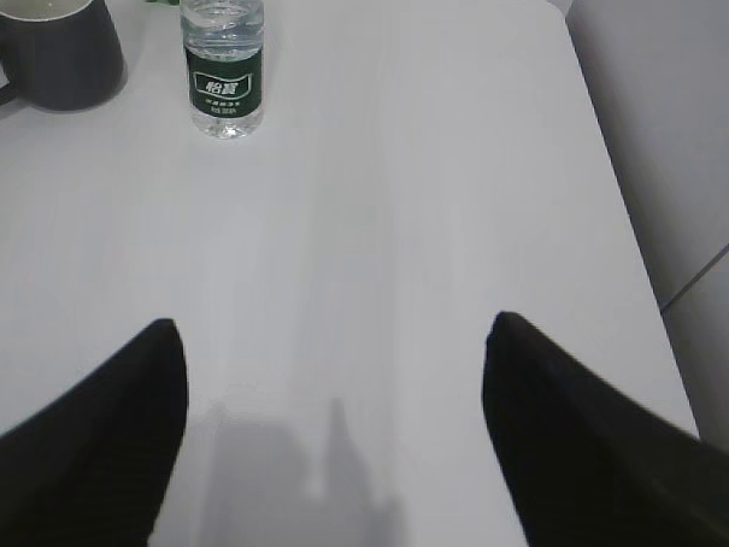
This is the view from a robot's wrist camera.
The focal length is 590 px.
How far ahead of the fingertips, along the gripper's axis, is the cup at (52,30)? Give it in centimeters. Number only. 32.4
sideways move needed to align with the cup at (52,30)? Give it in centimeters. left: 18.5
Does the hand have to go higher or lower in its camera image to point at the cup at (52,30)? up
